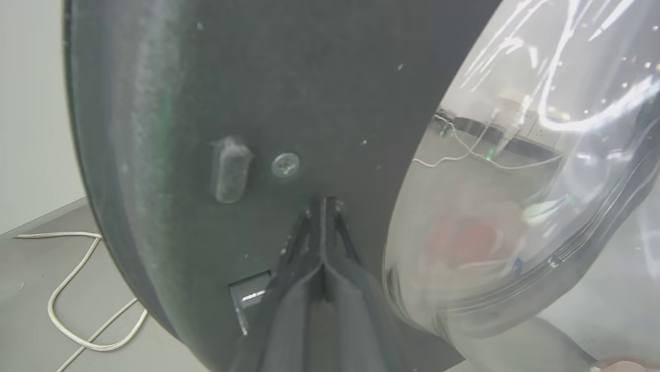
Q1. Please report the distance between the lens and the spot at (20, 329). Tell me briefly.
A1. Depth: 628 mm.

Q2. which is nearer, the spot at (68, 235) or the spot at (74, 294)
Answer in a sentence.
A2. Pretty sure it's the spot at (74, 294).

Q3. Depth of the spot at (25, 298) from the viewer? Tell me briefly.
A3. Looks like 681 mm.

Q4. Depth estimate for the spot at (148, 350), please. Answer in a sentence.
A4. It's roughly 604 mm from the lens.

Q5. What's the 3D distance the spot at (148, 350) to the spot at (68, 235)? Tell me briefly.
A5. Around 395 mm, point to point.

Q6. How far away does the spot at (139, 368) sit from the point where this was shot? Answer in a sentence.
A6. I'd say 579 mm.

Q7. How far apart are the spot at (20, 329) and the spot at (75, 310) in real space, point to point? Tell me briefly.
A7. Straight line: 94 mm.

